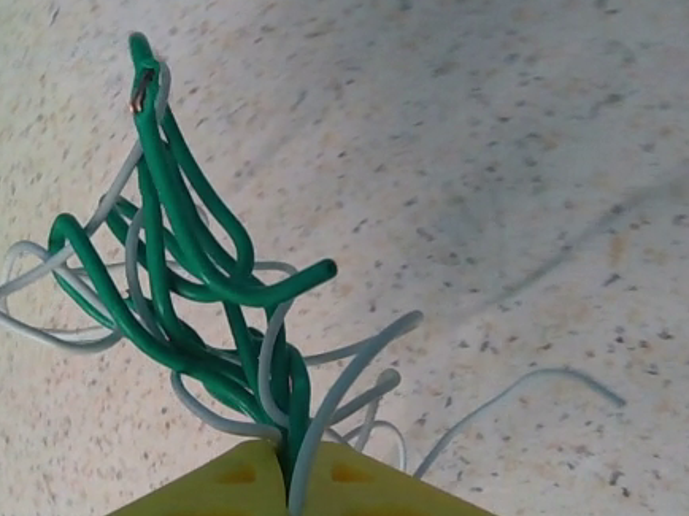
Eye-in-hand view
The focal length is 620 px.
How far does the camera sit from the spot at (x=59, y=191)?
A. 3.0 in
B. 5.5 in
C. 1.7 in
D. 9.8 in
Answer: D
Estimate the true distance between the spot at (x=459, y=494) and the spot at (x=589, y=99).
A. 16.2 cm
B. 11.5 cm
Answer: B
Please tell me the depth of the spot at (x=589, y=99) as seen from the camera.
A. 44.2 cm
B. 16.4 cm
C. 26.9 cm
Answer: B
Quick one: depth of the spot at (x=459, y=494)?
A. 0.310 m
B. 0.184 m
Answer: B
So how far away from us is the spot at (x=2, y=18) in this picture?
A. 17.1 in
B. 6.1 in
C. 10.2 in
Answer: C
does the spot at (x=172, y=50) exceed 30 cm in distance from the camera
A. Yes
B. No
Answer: B
